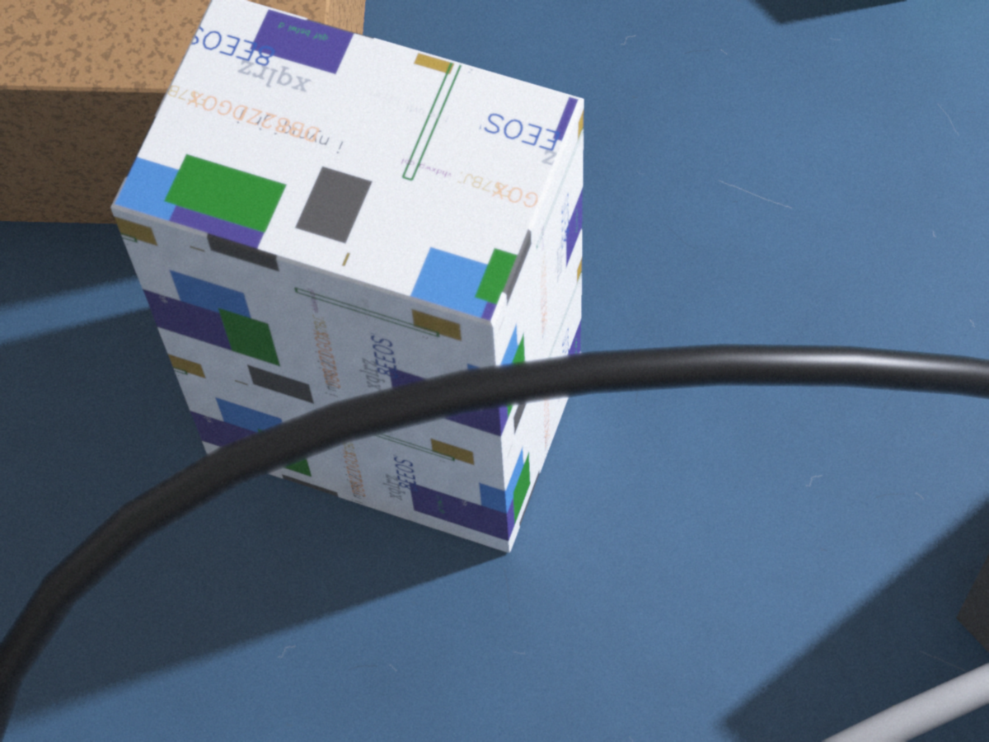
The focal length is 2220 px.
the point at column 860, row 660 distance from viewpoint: 61.4 centimetres
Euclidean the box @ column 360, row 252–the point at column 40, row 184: 18.8 centimetres
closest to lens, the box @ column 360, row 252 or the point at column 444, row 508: the box @ column 360, row 252
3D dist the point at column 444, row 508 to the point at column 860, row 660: 12.2 centimetres
